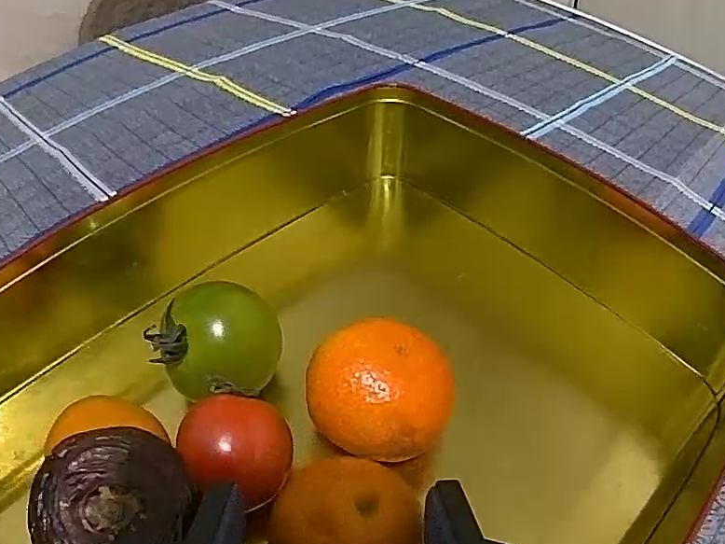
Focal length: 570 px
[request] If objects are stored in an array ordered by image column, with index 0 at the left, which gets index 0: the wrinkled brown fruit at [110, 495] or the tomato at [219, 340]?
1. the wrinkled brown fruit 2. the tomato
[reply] 1.
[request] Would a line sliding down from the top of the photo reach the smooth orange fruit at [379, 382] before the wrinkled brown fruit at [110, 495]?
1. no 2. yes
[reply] 2.
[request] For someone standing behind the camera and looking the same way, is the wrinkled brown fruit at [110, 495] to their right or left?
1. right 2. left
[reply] 2.
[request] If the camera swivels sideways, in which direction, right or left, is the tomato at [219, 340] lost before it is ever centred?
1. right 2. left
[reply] 1.
